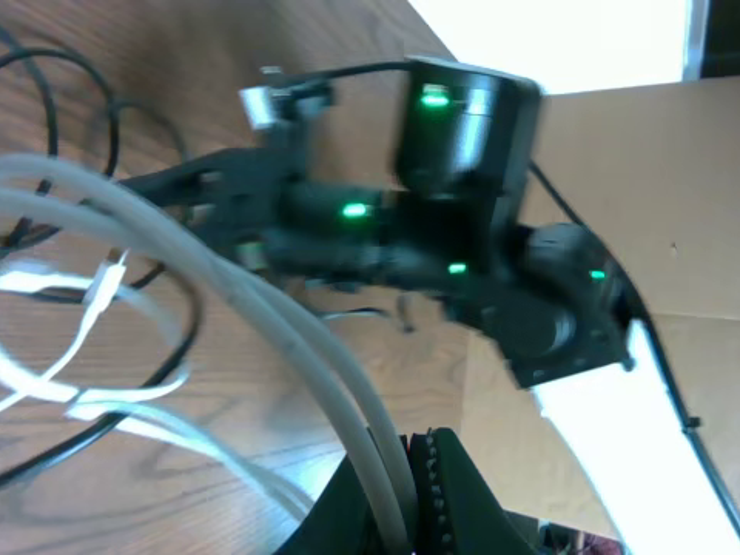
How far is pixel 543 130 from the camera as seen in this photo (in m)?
0.96

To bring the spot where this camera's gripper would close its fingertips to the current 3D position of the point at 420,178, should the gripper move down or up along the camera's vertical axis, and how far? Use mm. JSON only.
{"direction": "up", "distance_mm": 84}

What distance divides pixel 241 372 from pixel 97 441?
0.14 m

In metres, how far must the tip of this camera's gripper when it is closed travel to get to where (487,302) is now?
0.15

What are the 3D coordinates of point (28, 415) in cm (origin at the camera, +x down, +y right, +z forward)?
(9.0, -22.1, 33.9)

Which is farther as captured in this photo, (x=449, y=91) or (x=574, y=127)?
(x=574, y=127)

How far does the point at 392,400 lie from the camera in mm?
760

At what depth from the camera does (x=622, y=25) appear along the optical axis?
72.3 centimetres

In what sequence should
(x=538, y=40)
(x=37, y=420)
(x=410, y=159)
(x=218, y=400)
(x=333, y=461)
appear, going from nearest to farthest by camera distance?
(x=410, y=159)
(x=37, y=420)
(x=218, y=400)
(x=333, y=461)
(x=538, y=40)

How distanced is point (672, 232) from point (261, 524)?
0.78 m

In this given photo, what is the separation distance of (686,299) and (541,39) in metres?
0.50

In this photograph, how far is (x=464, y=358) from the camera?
3.332ft

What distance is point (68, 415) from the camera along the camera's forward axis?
360mm

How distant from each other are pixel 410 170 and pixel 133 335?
0.27 m

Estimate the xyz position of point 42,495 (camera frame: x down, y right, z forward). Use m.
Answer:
(0.147, -0.219, 0.350)

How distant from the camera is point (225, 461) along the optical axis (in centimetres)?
48.5

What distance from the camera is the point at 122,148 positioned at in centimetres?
37.7

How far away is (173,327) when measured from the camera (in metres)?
0.43

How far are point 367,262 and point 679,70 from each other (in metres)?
0.84

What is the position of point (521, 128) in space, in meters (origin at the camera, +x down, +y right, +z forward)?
(-0.070, 0.071, 0.230)

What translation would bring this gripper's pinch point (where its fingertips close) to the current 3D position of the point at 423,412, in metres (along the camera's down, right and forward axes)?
(0.198, 0.087, 0.763)

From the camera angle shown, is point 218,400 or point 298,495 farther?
point 298,495

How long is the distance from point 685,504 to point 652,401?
0.195 ft

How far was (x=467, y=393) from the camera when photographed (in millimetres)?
1014

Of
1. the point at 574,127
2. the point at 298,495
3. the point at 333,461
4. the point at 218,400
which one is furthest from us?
the point at 574,127

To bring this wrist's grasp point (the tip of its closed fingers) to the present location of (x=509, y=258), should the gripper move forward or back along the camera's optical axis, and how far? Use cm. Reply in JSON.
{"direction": "forward", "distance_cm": 14.9}
